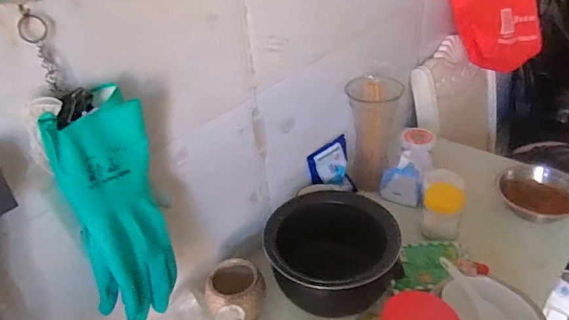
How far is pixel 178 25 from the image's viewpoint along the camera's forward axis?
1.970 feet

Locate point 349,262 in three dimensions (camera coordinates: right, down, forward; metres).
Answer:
(0.120, 0.188, 0.844)

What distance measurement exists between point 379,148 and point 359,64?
186 millimetres

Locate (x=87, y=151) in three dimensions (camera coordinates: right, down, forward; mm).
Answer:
(-237, -10, 537)

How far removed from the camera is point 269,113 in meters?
0.813

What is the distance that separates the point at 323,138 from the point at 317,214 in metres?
0.205

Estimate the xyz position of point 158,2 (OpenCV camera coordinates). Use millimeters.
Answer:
(-159, -198, 565)

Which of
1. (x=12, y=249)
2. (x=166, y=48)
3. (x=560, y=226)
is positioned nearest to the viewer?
(x=12, y=249)

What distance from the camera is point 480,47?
47.85 inches

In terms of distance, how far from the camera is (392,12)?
1.007 meters

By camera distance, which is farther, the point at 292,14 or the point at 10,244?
the point at 292,14

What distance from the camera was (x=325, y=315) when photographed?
78.9 cm

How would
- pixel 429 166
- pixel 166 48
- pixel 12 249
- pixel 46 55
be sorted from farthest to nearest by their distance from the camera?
1. pixel 429 166
2. pixel 166 48
3. pixel 12 249
4. pixel 46 55

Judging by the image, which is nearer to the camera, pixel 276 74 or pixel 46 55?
pixel 46 55

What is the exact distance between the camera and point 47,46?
48.0cm

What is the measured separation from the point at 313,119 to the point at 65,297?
1.798ft

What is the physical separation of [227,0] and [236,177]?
0.307 meters

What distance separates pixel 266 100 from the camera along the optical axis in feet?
2.610

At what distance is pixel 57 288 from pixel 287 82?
494mm

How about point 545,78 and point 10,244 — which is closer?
point 10,244

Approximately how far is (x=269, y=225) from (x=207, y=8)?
400mm

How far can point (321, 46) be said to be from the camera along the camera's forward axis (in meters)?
0.861

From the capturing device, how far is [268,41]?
750mm
